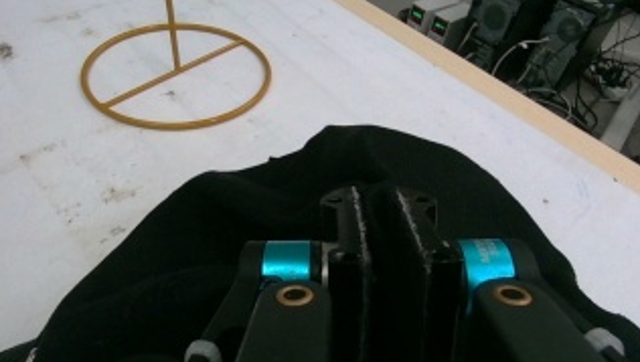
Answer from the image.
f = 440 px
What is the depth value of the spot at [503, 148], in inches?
It's roughly 14.8 in from the lens.
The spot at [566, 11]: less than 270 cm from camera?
yes
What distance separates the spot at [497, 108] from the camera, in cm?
Close to 41.4 cm.
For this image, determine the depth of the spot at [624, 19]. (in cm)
I'd estimate 228.0 cm.
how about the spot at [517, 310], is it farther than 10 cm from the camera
no
